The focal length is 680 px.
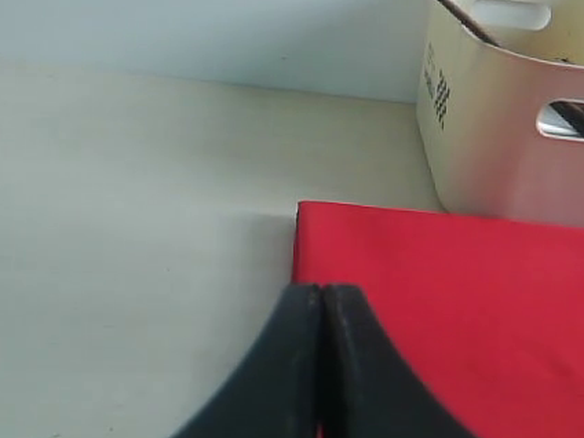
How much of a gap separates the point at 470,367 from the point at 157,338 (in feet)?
0.577

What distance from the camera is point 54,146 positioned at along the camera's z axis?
0.556 meters

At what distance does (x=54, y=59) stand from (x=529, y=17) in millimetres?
475

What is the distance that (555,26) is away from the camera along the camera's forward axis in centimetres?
64.5

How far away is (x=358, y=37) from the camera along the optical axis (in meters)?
0.655

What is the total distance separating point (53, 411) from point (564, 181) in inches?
13.78

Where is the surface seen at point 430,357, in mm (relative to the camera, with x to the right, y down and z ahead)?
(78, 77, 389)

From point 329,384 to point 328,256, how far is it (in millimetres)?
344

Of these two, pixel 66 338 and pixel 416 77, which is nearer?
pixel 66 338

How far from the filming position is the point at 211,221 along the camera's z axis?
492 millimetres

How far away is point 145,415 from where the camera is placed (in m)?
0.353

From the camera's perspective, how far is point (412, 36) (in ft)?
2.137

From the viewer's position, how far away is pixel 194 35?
2.166 feet

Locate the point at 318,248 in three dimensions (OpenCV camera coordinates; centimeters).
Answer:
(1.8, 1.9, 44.7)

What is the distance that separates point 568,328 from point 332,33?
1.204ft

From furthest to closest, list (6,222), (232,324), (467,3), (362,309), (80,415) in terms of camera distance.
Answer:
(467,3) → (6,222) → (232,324) → (80,415) → (362,309)

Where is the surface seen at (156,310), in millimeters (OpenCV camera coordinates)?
(-80, 53, 413)

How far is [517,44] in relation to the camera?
2.164ft

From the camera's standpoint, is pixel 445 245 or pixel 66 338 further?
pixel 445 245

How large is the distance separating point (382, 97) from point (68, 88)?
30.9 cm

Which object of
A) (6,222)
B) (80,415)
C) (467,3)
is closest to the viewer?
(80,415)

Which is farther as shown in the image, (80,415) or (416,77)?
(416,77)

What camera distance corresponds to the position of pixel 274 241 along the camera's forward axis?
47.7 centimetres
